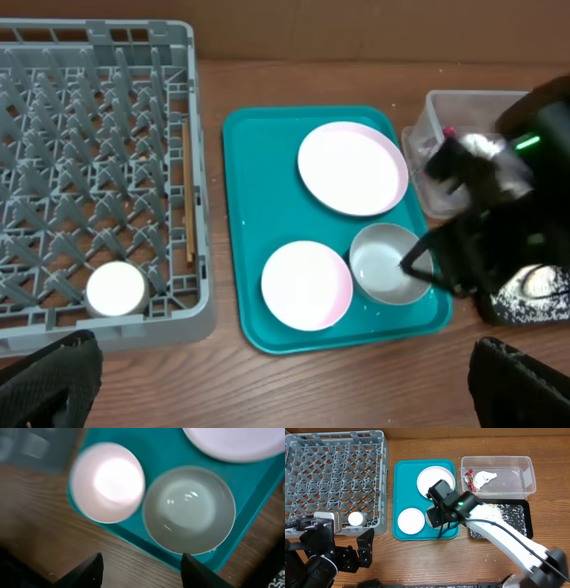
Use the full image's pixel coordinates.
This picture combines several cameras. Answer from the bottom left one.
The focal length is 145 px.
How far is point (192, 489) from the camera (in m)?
0.228
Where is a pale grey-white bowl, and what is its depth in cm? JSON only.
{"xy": [189, 509], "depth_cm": 23.3}
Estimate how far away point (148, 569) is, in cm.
26.7
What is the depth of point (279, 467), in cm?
19.9
